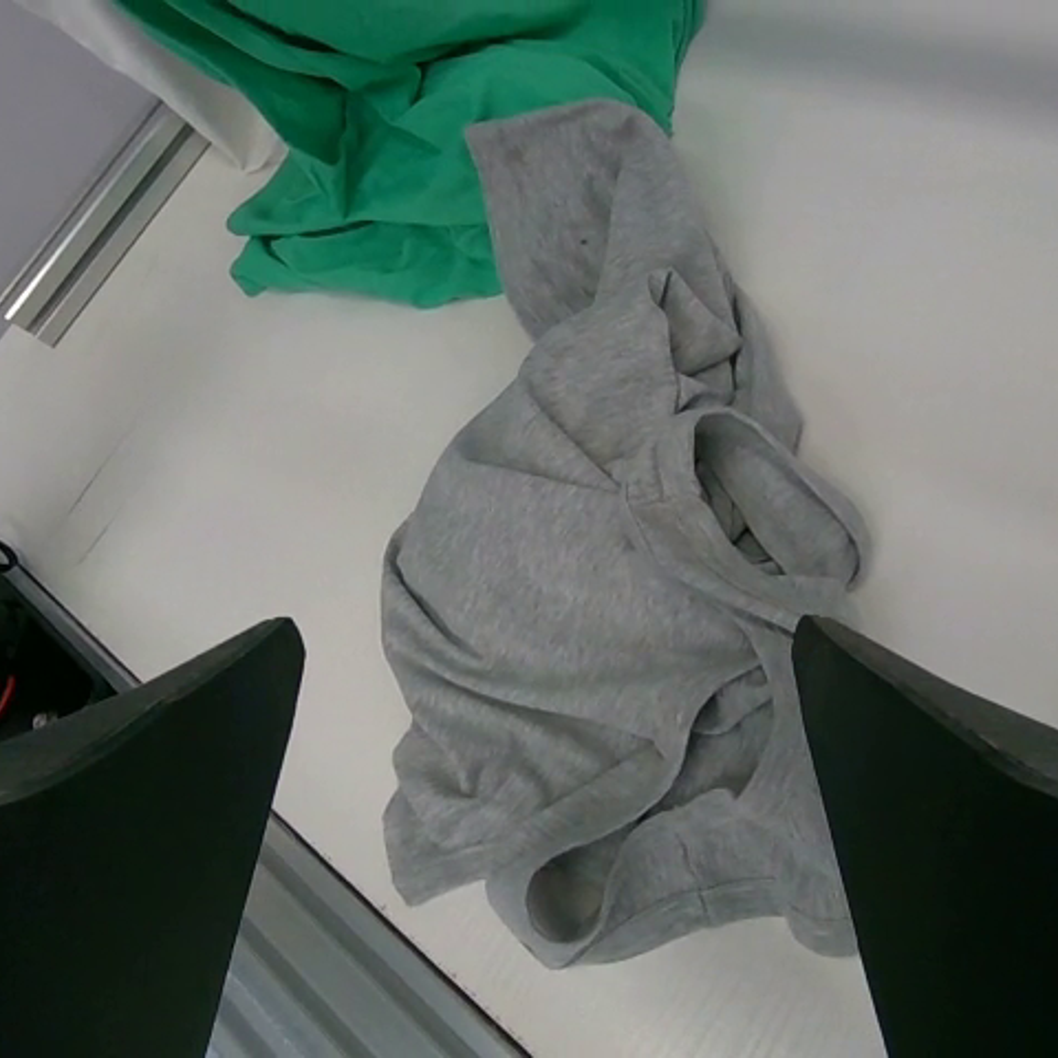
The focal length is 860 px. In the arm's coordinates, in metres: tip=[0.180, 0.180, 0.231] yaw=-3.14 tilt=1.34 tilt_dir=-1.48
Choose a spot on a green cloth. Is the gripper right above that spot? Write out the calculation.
Green cloth: at (369, 87)
Going straight down, the gripper lands at: (737, 792)
Gap right in the image: about -0.159 m
Gap up in the image: about 0.384 m
Image right, in the arm's axes = (cos(yaw), sin(yaw)) = (cos(-3.14), sin(-3.14)) = (-1.000, -0.002)
Image up, in the arm's axes = (-sin(yaw), cos(yaw)) = (0.002, -1.000)
Move = gap right * image right + gap up * image up = -0.159 * (-1.000, -0.002) + 0.384 * (0.002, -1.000) = (0.160, -0.384) m
Target = tip + move = (0.180, 0.180) + (0.160, -0.384) = (0.340, -0.204) m
Length of the move = sqrt(0.160^2 + (-0.384)^2) = 0.416 m
Lined up (within 0.02 m)? 0.416 >= 0.02, so no
